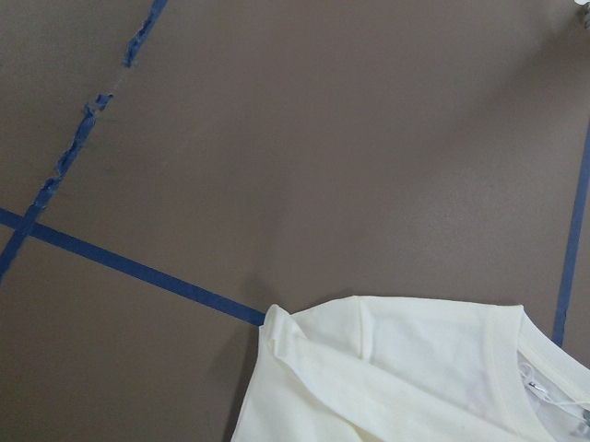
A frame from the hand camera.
What's the camera depth reading for the spot at pixel (11, 411)?
Options: 268 mm | 473 mm
=> 268 mm
What's the camera depth reading for the spot at pixel (409, 423)?
Options: 296 mm | 67 mm | 141 mm
=> 296 mm
What's the camera depth reading for the spot at pixel (560, 266)?
Options: 690 mm | 351 mm
=> 351 mm
What's the camera depth reading for the spot at pixel (24, 387)?
Options: 273 mm | 501 mm
=> 273 mm
What's the camera depth reading for the spot at pixel (276, 52)?
Options: 364 mm | 533 mm
=> 364 mm
What's the camera depth reading for the spot at pixel (584, 426)?
Options: 315 mm | 181 mm | 104 mm
=> 315 mm
